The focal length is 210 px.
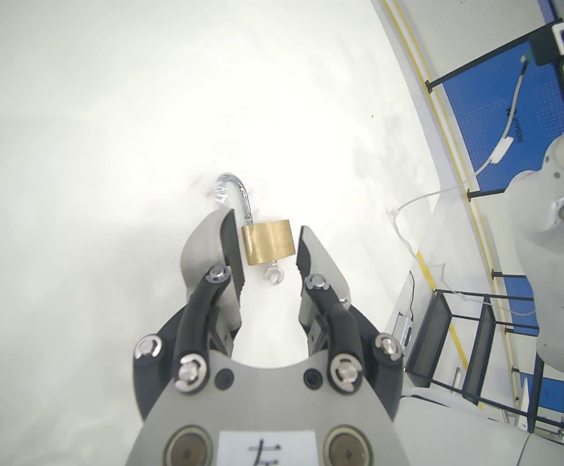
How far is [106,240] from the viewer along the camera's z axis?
127 millimetres

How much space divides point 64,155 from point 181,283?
10.6 cm

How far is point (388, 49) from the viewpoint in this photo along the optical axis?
35.1 cm

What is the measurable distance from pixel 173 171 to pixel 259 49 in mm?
152

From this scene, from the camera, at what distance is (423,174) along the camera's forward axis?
0.419 metres

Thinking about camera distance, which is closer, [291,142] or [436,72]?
[291,142]

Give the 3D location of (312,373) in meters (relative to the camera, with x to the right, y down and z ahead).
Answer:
(0.012, 0.043, 0.062)

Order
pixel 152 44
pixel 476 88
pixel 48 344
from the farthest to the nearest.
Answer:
pixel 476 88 → pixel 152 44 → pixel 48 344

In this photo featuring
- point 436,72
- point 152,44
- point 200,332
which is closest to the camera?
point 200,332

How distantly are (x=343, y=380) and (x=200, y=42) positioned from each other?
0.237 m

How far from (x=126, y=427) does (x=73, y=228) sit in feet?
0.437

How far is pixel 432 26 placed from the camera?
177.5cm

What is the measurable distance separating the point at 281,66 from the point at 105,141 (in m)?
0.180

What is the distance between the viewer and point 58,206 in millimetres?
114

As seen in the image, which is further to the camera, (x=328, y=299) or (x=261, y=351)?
(x=261, y=351)

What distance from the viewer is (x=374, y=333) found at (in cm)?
7.6

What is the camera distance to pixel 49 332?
109mm

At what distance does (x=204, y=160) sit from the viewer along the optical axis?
0.163 m

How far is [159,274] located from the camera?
0.143 meters

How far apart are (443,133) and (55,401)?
3.172 meters

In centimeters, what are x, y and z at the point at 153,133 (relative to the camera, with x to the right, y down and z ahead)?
(-8.4, -6.9, 14.3)

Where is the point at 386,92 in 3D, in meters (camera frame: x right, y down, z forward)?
(0.187, -0.233, 0.338)

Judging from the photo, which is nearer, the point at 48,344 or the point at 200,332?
the point at 200,332
